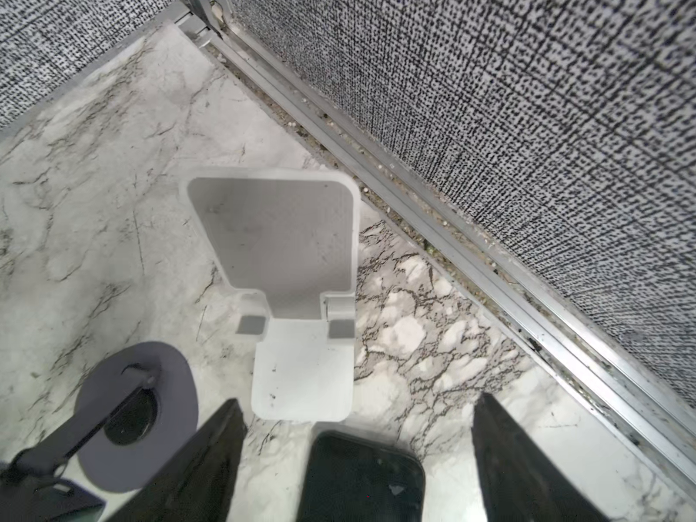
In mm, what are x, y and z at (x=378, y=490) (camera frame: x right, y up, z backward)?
(19, -132, -184)

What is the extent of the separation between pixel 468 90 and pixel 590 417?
0.209m

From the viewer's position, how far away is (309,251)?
0.125 metres

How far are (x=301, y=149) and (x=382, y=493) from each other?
0.236 meters

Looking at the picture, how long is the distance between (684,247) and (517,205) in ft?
0.285

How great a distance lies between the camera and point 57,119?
0.255m

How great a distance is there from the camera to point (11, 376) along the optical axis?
20.6 centimetres

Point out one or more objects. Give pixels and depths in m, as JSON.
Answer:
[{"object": "empty white stand", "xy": [290, 252], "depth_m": 0.127}, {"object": "flat phone", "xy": [362, 479], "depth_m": 0.186}]

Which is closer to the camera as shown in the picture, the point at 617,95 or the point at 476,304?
the point at 617,95

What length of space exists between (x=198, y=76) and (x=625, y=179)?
1.064ft

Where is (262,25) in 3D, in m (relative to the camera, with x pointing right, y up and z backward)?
(-0.091, 0.236, -0.303)

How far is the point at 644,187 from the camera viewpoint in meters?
0.145

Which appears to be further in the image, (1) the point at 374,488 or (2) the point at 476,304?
(2) the point at 476,304

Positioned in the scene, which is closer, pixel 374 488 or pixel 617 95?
pixel 617 95

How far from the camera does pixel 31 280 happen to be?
0.728ft

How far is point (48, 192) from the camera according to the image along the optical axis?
0.782ft

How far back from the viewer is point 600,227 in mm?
179

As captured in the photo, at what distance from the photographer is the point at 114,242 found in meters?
0.227
